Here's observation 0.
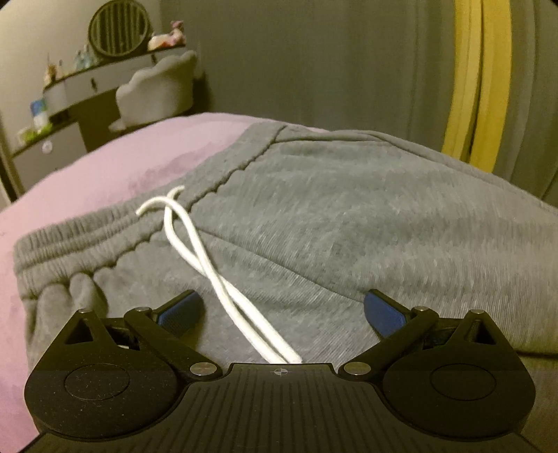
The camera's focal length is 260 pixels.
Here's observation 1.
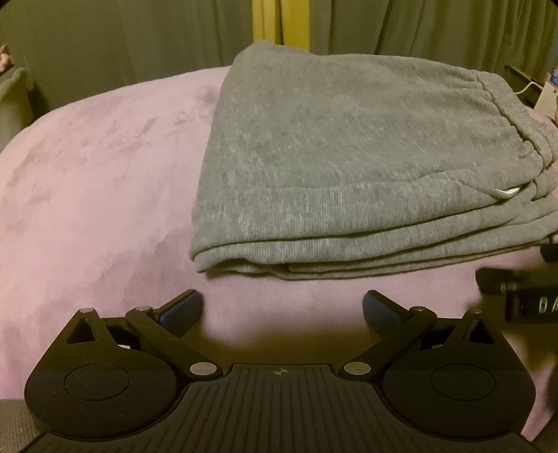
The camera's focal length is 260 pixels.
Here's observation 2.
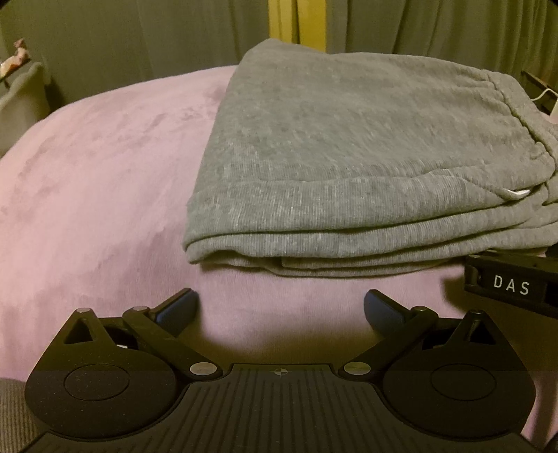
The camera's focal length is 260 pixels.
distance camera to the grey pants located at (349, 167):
13.0cm
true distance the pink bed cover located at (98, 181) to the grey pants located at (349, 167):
22.0cm
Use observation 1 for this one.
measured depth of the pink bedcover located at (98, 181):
19.7cm
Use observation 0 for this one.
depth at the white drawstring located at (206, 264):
15.1cm
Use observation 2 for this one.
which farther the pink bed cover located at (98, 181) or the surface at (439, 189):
The pink bed cover located at (98, 181)
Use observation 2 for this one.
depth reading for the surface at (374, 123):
16.3cm
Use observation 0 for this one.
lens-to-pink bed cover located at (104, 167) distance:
31.9cm
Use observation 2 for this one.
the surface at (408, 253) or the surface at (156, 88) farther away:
The surface at (156, 88)
